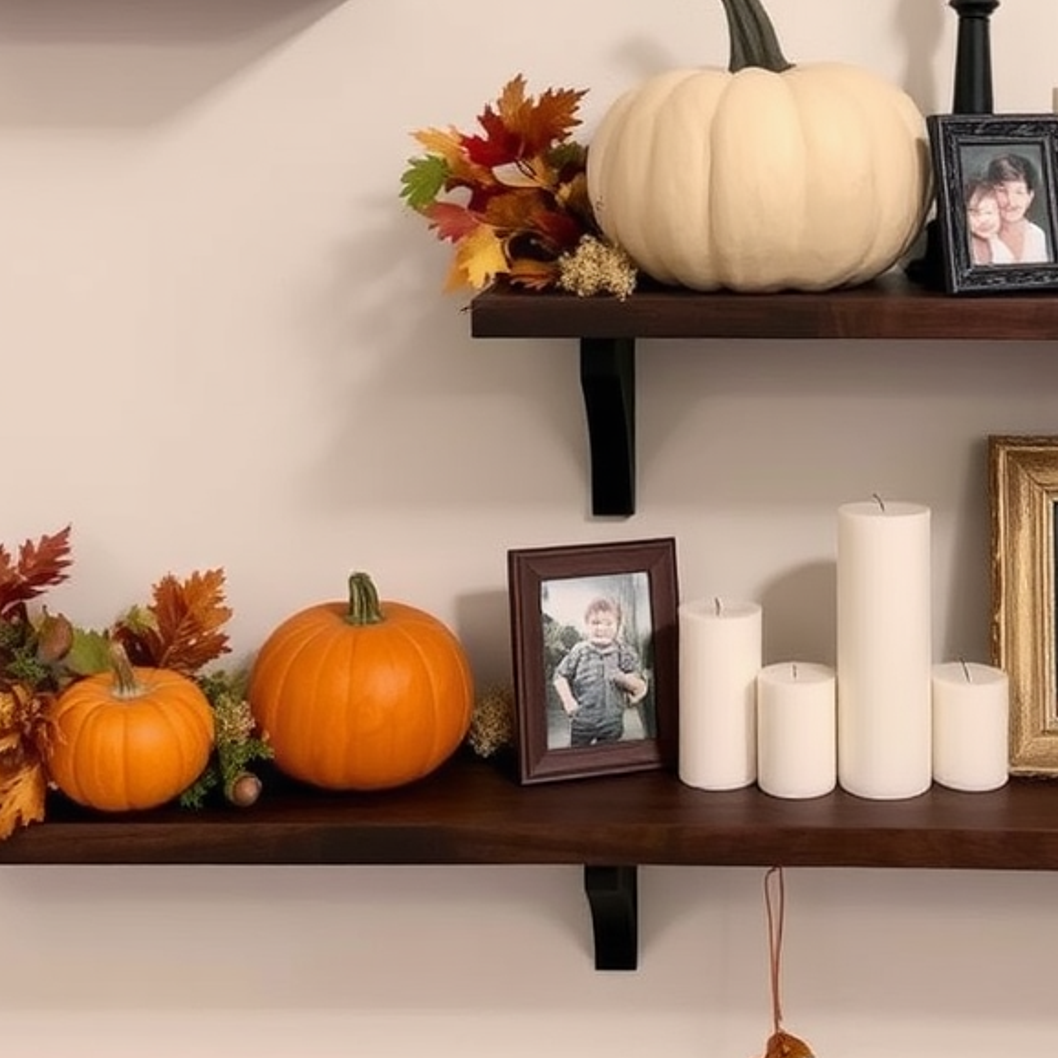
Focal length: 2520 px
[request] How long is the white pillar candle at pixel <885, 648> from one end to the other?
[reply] Looks like 22 centimeters.
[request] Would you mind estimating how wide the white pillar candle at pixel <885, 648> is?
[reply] Close to 7 centimeters.
